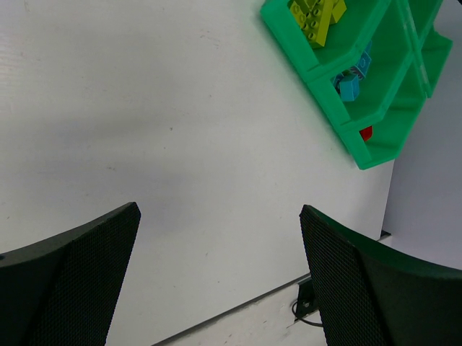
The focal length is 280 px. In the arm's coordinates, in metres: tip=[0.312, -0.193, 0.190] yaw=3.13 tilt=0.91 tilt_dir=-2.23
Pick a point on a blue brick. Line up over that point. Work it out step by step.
Blue brick: pixel (349, 84)
Going straight down, the gripper lands at: (117, 163)
Offset right in the image: about 0.330 m
Offset up in the image: about 0.098 m
Image right, in the arm's axes = (cos(yaw), sin(yaw)) = (cos(3.13), sin(3.13)) = (-1.000, 0.012)
Image up, in the arm's axes = (-sin(yaw), cos(yaw)) = (-0.012, -1.000)
Move = offset right * image right + offset up * image up = 0.330 * (-1.000, 0.012) + 0.098 * (-0.012, -1.000) = (-0.331, -0.094) m
New position = tip + move = (0.312, -0.193) + (-0.331, -0.094) = (-0.019, -0.287) m
Distance to move = sqrt((-0.331)^2 + (-0.094)^2) = 0.344 m
Already lined up (within 0.02 m)? 0.344 >= 0.02, so no
